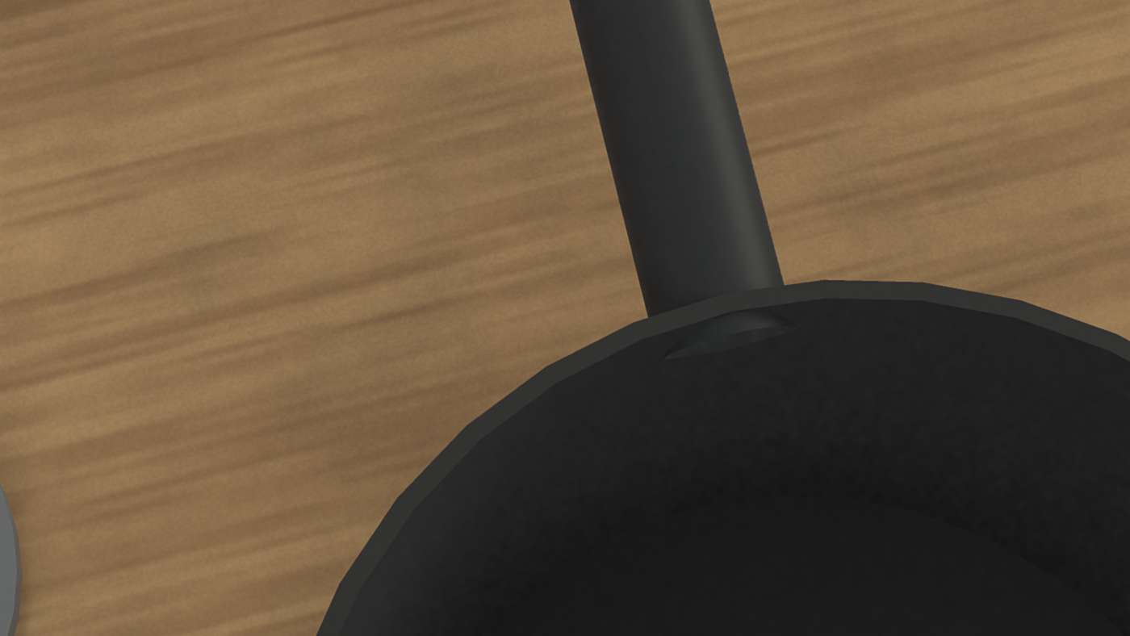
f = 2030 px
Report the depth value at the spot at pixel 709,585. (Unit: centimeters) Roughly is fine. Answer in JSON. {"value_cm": 38}
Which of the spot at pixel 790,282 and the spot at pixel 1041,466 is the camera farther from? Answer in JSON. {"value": "spot at pixel 790,282"}
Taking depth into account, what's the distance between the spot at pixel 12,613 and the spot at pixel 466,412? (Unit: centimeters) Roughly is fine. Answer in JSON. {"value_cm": 9}
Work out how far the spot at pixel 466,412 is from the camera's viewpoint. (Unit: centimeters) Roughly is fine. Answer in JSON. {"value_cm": 40}
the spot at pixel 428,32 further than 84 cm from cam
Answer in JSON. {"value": false}
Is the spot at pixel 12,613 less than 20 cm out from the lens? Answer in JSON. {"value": false}
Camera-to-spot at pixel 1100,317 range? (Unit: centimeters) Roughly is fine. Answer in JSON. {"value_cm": 41}
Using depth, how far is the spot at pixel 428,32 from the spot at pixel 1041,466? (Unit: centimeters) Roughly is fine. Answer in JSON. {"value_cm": 16}
